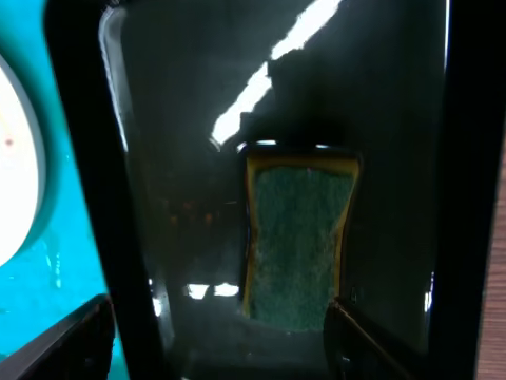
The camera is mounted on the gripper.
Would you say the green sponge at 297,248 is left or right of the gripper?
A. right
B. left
A
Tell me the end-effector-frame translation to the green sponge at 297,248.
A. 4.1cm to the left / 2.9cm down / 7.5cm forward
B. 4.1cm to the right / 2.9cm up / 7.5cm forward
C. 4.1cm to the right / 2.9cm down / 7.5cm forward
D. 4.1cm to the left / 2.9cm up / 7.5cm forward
C
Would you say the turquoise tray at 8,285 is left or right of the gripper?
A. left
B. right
A
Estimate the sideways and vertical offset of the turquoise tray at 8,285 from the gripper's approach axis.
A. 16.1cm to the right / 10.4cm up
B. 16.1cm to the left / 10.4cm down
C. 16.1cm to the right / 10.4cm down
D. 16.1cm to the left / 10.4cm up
B
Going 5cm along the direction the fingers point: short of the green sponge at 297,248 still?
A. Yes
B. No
A
